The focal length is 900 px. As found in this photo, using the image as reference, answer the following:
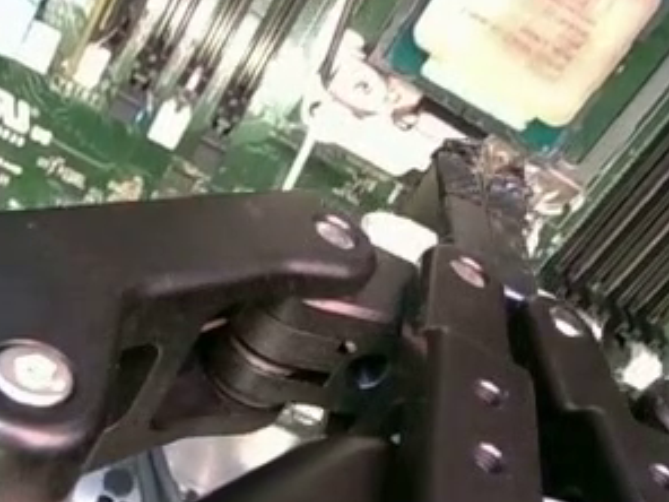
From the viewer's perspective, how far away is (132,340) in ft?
0.295

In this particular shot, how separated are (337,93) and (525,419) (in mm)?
130

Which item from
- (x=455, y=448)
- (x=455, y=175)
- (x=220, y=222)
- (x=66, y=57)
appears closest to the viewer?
(x=455, y=448)

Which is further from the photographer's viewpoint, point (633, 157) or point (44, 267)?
point (633, 157)

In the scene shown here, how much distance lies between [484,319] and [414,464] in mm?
37

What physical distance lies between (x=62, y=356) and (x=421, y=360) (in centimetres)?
3.8

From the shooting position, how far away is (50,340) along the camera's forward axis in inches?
2.96

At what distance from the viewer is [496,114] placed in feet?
0.678

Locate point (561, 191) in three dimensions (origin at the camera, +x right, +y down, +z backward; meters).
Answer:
(0.057, -0.015, -0.221)

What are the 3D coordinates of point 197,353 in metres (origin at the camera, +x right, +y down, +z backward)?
(-0.017, 0.013, -0.111)

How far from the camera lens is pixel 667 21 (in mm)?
200

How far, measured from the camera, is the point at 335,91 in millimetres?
209

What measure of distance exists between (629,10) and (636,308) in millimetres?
82

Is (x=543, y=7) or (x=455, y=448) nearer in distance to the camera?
(x=455, y=448)

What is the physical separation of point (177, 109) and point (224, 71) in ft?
0.051

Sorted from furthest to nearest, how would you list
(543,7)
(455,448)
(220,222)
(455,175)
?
(543,7) > (455,175) > (220,222) > (455,448)

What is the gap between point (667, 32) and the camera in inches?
7.91

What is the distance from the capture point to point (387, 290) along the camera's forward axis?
0.393 feet

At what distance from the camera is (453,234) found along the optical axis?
5.47 inches

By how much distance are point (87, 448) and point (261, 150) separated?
0.158m

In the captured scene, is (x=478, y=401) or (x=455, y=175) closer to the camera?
(x=478, y=401)

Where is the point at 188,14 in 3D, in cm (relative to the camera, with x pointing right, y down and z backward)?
(-3.2, -5.2, -20.3)

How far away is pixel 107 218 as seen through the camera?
0.095m
